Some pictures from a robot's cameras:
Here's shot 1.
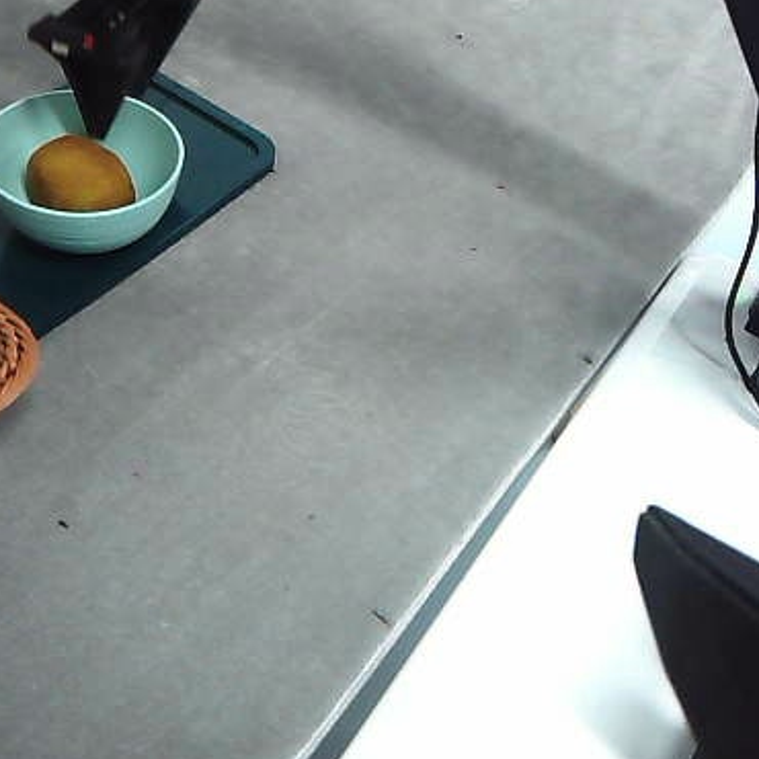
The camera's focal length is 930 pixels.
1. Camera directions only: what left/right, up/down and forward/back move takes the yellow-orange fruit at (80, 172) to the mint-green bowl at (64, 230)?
left: 5 mm, then down: 36 mm, then back: 18 mm
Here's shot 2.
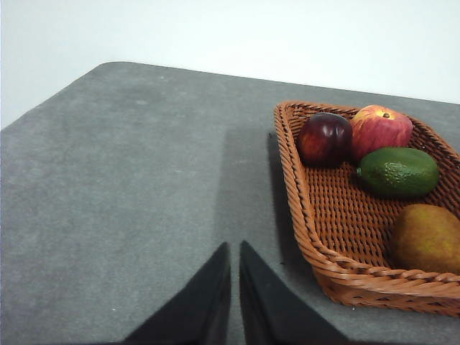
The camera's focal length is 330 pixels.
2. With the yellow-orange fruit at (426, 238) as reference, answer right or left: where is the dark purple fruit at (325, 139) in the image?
left
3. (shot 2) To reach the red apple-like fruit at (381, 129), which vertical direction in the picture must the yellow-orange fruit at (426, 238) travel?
up
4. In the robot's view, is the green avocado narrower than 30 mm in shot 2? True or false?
false
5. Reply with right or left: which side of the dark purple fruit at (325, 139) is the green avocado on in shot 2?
right
